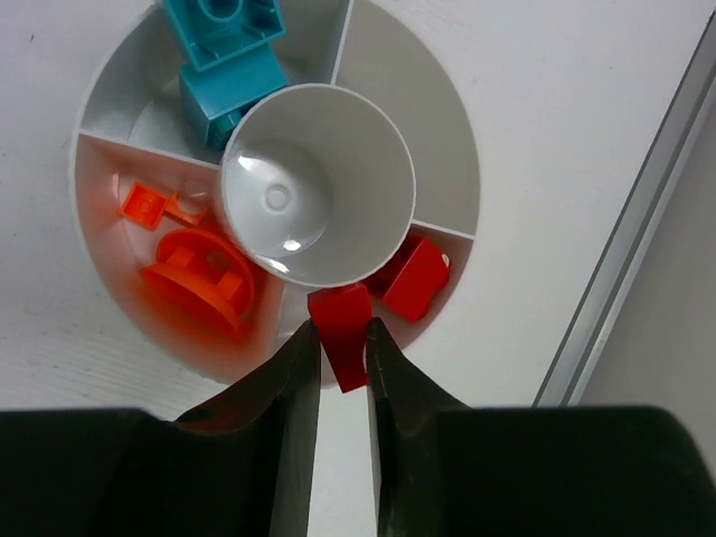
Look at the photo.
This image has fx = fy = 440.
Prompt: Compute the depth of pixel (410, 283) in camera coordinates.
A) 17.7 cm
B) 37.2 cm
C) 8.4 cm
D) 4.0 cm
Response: A

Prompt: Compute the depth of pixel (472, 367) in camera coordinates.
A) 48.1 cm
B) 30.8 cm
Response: B

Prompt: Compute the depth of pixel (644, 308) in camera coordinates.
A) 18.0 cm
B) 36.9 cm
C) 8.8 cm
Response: B

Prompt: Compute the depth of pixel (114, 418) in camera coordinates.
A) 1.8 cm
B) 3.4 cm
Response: B

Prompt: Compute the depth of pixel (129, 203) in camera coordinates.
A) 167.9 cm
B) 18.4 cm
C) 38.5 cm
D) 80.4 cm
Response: B

